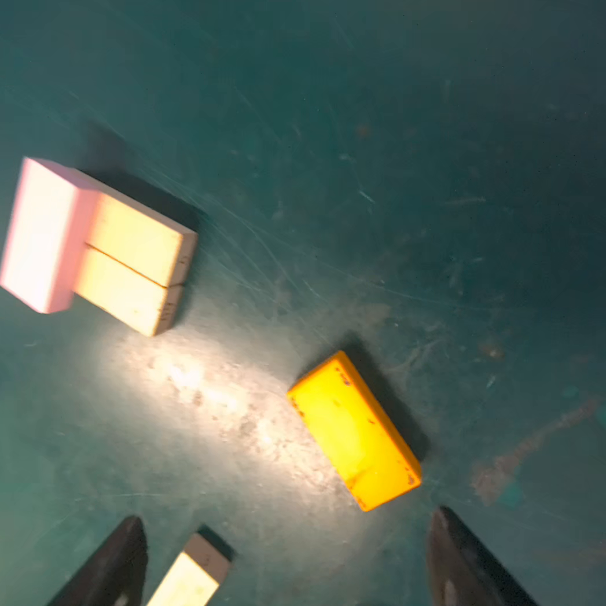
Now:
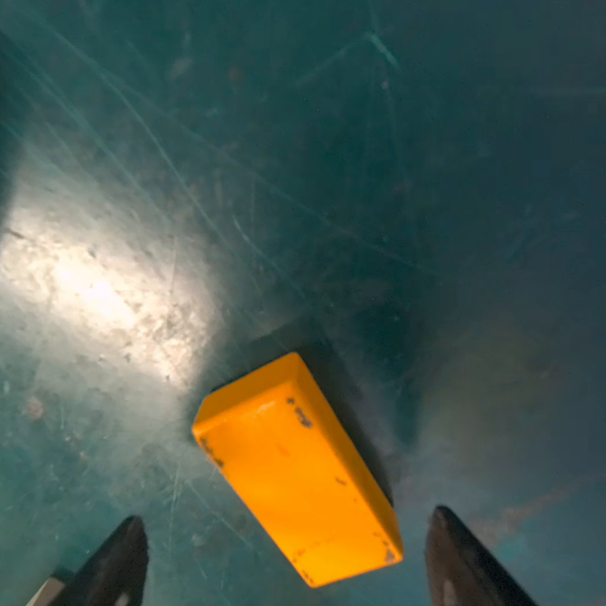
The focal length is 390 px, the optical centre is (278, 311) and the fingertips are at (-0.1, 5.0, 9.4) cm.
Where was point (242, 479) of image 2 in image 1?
[315, 425]
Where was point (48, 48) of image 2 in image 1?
[221, 215]
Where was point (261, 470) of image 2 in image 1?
[325, 418]
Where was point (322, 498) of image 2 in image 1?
[362, 435]
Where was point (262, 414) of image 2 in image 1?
[321, 379]
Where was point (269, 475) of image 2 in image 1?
[329, 421]
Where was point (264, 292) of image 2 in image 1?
[322, 316]
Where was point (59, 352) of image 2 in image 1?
[216, 361]
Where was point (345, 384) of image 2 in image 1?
[373, 368]
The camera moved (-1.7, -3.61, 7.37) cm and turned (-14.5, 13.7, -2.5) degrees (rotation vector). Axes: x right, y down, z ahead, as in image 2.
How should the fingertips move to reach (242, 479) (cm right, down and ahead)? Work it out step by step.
Same point in image 1: (315, 425)
Lens distortion: small
Corrected for the turn = (315, 425) rotated by (14.5, -13.7, 2.5) degrees = (218, 323)
Disparity in y = 323 - 479 = -156 px
Pixels from centre = 323 - 311 = 12 px
Depth = (focal length · move down - pixels from centre · move ahead) / disparity = (390 · (-3.61) - 12 · 7.37) / (-156) = (-1407.9 - 88.44) / (-156) = -1496.34 / (-156) = 9.6 cm
Right of the camera ≈ -0.9 cm
Down from the camera ≈ 3.9 cm
Offset = (right, down, depth) - fingertips = (-0.9, 3.9, 9.6) - (-0.1, 5.0, 9.4) = (-0.8, -1.1, 0.2) cm
Between the fingers? maybe
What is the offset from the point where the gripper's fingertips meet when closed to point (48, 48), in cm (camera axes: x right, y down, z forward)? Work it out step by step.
Same point in image 1: (221, 215)
Lens distortion: small
Corrected for the turn = (221, 215) rotated by (14.5, -13.7, 2.5) degrees = (115, 83)
Disparity in x = 115 - 48 = 67 px
Pixels from centre = 115 - 278 = -163 px
Depth = (focal length · move right - pixels from centre · move ahead) / disparity = (390 · (-1.7) - (-163) · 7.37) / 67 = (-663 - (-1201.31)) / 67 = 538.31 / 67 = 8.0 cm
Right of the camera ≈ -4.7 cm
Down from the camera ≈ -5.1 cm
Offset = (right, down, depth) - fingertips = (-4.7, -5.1, 8.0) - (-0.1, 5.0, 9.4) = (-4.6, -10.1, -1.4) cm
Between the fingers? no
